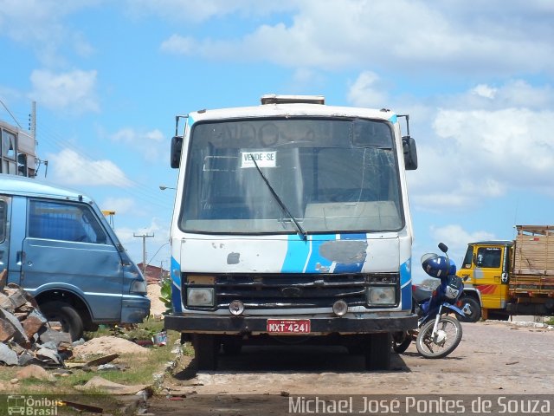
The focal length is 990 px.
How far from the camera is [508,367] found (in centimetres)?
1215

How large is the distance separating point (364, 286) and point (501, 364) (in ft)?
11.3

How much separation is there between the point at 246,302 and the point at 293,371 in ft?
4.28

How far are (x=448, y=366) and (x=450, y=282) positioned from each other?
4.40ft

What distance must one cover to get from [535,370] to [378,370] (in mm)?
2111

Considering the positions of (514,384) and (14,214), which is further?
(14,214)

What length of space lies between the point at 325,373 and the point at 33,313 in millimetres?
4023

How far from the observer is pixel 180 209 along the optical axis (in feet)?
34.7

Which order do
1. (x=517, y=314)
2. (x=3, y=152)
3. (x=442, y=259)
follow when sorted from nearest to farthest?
(x=442, y=259) < (x=3, y=152) < (x=517, y=314)

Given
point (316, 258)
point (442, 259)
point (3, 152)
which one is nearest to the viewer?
point (316, 258)

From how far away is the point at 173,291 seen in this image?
10.3m

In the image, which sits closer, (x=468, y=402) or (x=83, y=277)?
(x=468, y=402)

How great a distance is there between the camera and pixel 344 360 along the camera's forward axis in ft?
41.2

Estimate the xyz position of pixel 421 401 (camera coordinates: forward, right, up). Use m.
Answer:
(8.47, 1.24, -1.66)

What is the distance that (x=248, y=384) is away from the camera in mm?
9766

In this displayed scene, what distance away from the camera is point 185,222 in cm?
1048

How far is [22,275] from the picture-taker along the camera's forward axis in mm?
13398

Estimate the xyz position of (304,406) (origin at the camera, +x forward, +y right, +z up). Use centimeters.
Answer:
(820, 23, -164)

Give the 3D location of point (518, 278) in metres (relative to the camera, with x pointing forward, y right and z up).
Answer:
(29.42, 7.18, -2.10)

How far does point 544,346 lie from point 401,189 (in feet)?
24.6

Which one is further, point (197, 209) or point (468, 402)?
point (197, 209)

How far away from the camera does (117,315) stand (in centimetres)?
1402

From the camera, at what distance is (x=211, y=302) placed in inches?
400
